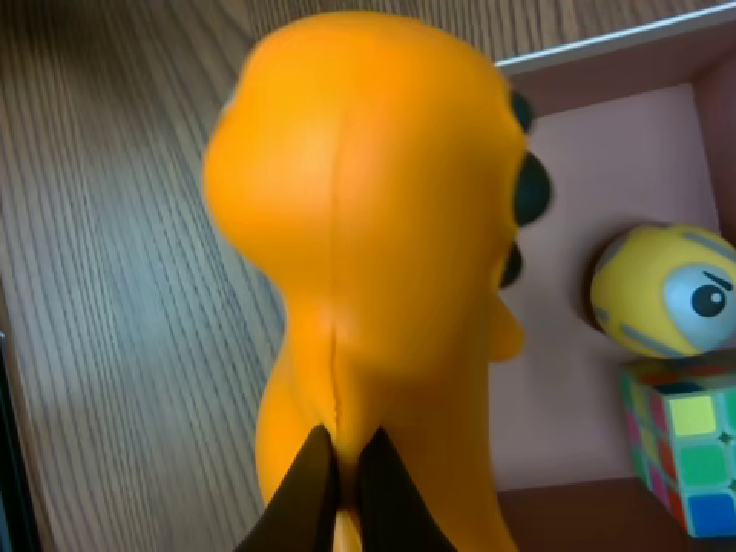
Q1. Estimate how far from the lens pixel (603, 72) is. Tell me briefly.
A1. Depth: 194 millimeters.

Q2. Would you say pixel (71, 25) is behind pixel (637, 502), depth-wise, from the camera's view? Write 1 for yes and 0 for no.
A2. 1

Q3. Pixel (236, 465) and pixel (637, 502): distance? Tell me briefly.
A3. Estimated: 208 millimeters.

Q4. pixel (236, 465) vs pixel (310, 335), which is further away
Tell me briefly.
A4. Pixel (236, 465).

